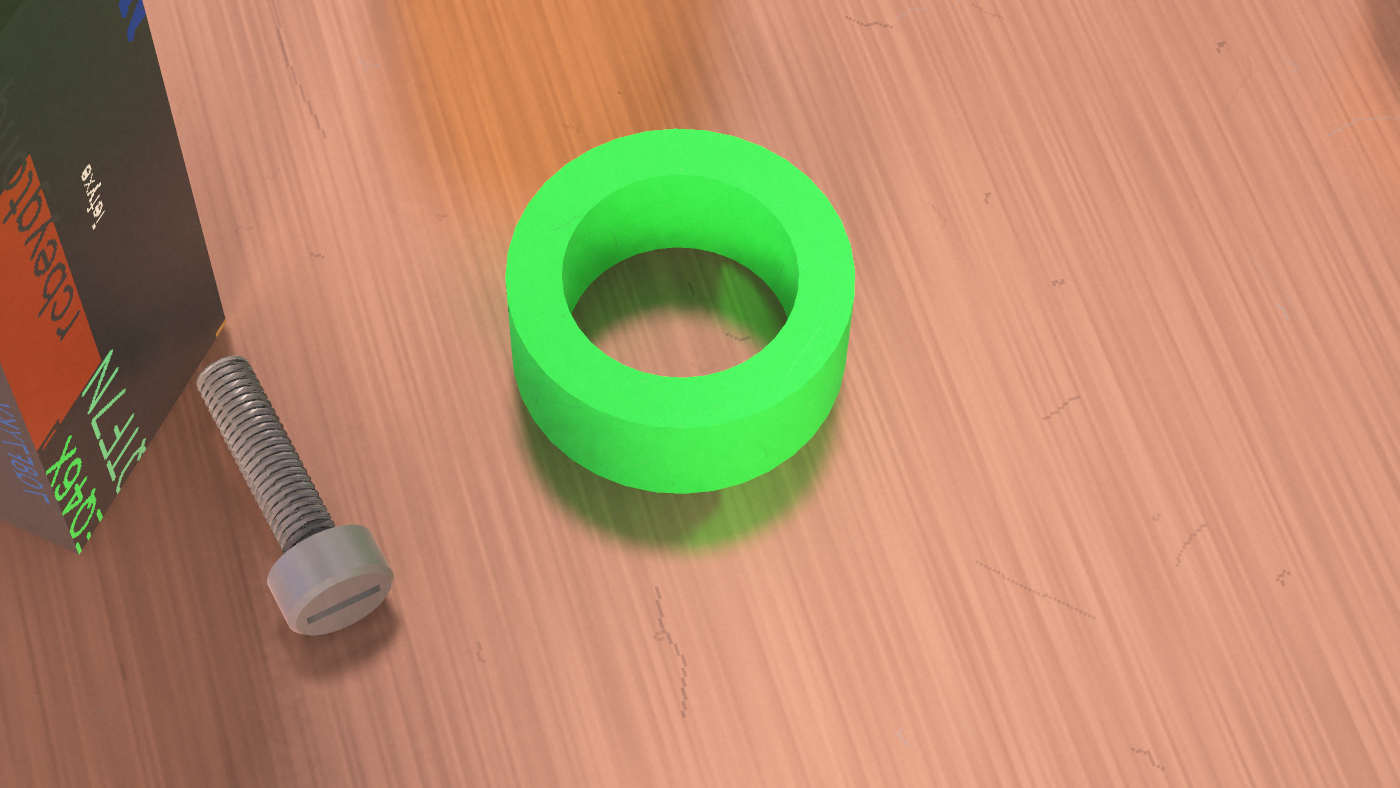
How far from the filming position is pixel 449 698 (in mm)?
368

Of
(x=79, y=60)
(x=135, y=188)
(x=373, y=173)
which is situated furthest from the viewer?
(x=373, y=173)

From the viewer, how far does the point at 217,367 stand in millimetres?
380

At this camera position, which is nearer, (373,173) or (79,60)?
(79,60)

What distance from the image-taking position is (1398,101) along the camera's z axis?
16.41 inches

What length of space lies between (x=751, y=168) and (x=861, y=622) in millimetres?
64

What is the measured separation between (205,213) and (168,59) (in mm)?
28

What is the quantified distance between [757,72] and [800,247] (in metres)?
0.05

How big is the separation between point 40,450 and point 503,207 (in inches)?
3.30

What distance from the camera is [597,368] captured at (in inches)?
14.60

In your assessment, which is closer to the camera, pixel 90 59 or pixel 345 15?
pixel 90 59

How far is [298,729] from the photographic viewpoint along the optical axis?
14.41 inches

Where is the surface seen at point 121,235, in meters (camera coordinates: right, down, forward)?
(-0.072, -0.020, 0.349)

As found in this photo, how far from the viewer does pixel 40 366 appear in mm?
342

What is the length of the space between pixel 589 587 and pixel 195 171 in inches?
3.47

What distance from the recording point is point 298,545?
0.36 m

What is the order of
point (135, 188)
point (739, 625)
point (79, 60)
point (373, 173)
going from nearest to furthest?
point (79, 60), point (135, 188), point (739, 625), point (373, 173)

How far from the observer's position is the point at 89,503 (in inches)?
14.69

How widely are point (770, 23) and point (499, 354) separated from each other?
6.9 cm

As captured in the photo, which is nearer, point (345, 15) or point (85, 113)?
point (85, 113)

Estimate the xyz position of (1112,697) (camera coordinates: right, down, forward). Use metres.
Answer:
(0.054, 0.040, 0.370)

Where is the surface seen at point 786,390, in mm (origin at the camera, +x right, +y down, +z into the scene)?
(11, 0, 370)

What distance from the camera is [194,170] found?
407mm
